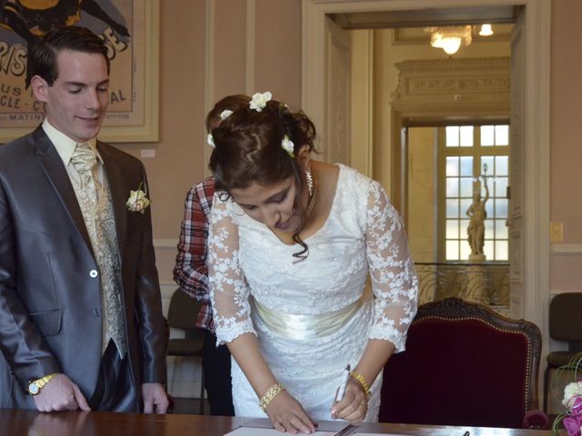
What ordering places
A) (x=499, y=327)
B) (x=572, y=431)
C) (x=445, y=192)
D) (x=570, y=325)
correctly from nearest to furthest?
(x=572, y=431)
(x=499, y=327)
(x=570, y=325)
(x=445, y=192)

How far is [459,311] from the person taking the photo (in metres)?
3.12

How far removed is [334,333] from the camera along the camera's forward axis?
101 inches

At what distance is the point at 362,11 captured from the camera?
22.3 ft

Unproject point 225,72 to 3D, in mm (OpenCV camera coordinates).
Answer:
(-494, -1094, 7051)

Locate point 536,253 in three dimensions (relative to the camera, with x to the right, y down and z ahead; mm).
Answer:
(1747, 255, 6680)

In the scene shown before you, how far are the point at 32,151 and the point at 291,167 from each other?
0.83m

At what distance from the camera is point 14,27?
23.6ft

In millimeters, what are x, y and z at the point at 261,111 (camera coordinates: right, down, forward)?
(-72, -260, 2289)

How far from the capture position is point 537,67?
667 cm

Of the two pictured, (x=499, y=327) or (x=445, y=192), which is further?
(x=445, y=192)

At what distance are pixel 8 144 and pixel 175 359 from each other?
188 inches

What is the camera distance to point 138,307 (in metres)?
2.84

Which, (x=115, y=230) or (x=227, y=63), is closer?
(x=115, y=230)

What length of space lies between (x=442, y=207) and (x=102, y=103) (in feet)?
47.9

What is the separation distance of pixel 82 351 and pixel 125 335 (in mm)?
163

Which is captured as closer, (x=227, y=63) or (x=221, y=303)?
(x=221, y=303)

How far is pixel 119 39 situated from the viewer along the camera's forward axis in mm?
7098

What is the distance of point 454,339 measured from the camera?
310 centimetres

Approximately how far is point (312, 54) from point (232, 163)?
4746mm

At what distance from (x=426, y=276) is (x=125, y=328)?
1101 cm

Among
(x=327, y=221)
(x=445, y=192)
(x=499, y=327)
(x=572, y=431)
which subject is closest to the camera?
(x=572, y=431)

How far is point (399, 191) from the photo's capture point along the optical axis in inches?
509
